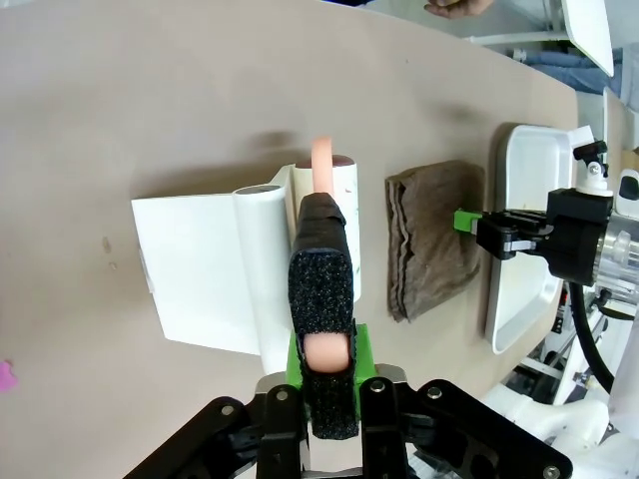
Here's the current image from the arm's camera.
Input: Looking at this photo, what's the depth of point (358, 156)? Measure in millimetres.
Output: The depth is 306 mm.
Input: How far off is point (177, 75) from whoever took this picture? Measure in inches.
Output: Around 7.9 in.
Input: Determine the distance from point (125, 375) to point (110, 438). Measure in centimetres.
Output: ~6.3 cm
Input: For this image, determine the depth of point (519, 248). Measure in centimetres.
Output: Somewhere near 28.6 cm.
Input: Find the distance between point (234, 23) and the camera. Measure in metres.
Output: Looks like 0.211 m.
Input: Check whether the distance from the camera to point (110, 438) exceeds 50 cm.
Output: no
